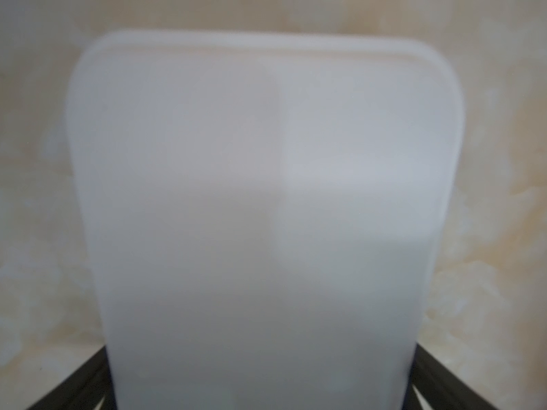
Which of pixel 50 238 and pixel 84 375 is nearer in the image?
pixel 84 375

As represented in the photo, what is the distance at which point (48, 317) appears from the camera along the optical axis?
0.302 ft

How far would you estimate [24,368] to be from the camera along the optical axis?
0.323ft

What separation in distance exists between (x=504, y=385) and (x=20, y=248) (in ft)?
0.703

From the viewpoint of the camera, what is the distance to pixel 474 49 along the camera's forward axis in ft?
0.243

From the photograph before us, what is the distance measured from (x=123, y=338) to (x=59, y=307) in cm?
4.7

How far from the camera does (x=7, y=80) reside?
69 mm

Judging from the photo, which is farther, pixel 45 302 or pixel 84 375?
pixel 45 302

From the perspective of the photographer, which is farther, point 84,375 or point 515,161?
point 515,161

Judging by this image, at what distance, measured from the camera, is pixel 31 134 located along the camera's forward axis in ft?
0.240

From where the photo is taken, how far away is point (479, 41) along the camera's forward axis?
0.073 metres

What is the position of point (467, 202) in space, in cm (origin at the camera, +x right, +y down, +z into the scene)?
(7.1, -0.1, 8.7)

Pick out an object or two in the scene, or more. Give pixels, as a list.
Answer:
- white case (264, 198)

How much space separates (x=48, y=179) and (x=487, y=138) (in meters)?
0.154

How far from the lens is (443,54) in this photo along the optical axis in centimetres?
7.4

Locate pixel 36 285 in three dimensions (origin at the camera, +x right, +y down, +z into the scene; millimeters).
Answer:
(-95, 30, 88)

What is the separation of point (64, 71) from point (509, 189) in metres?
0.156

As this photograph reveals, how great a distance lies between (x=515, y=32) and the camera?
7.3 centimetres
